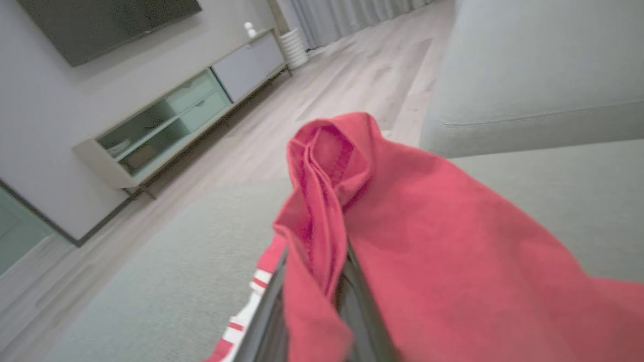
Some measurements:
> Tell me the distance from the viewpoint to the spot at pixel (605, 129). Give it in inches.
~12.1 in
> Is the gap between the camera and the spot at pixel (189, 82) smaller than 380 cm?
yes
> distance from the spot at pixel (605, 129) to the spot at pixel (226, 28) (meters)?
~3.043 m
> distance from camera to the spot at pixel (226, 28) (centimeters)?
~268.0 cm
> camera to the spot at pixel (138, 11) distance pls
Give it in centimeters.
~194.2 cm
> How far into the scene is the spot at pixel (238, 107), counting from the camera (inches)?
~112.8 in
